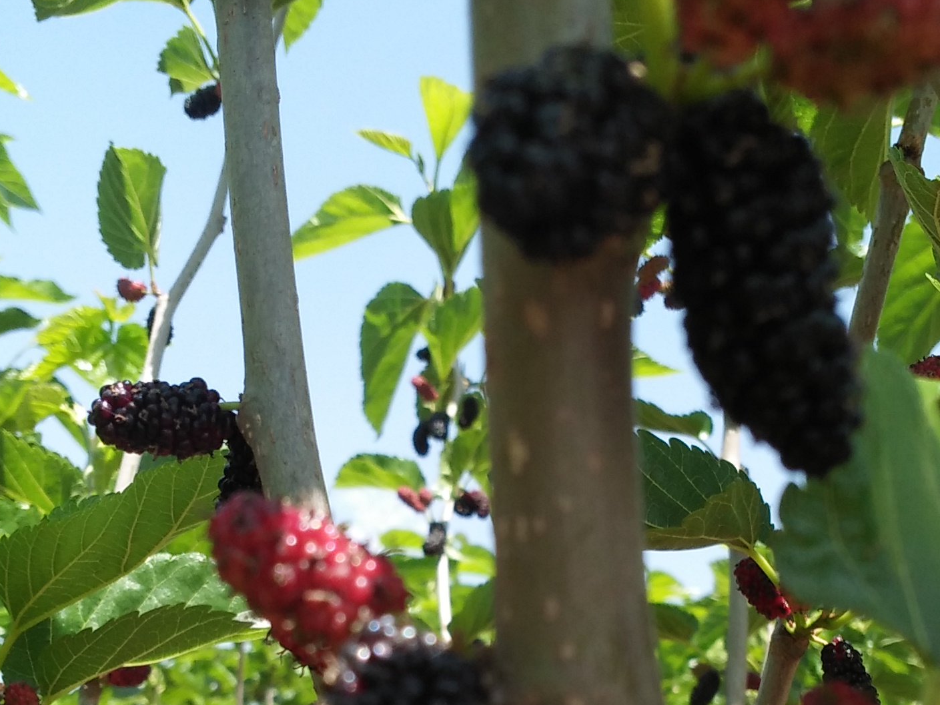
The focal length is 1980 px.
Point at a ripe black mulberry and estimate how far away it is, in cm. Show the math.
Pixel: (764, 281)
Opposite edges: (716, 98), (812, 472)
Size in pixels = √((812 − 716)² + (472 − 98)²) = 386 px
Real size ≈ 3.1 cm
Distance from the camera = focal length × real size / size in pixels = 1980 × 3.1 / 386 = 15.9 cm
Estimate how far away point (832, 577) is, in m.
0.191
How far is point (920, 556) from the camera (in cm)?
19.2
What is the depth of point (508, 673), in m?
0.159
